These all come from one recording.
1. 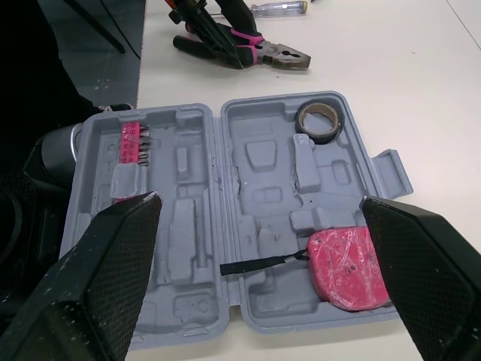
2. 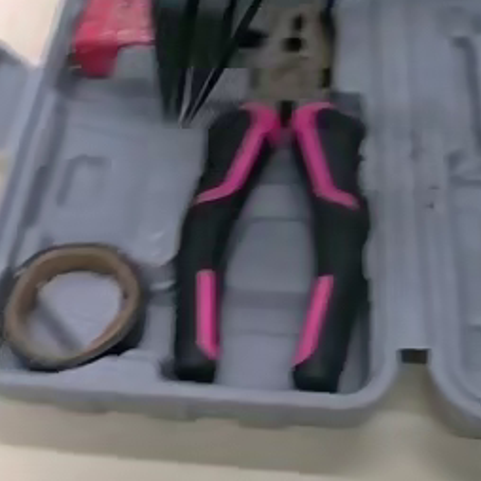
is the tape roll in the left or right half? left
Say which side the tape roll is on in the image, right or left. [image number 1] right
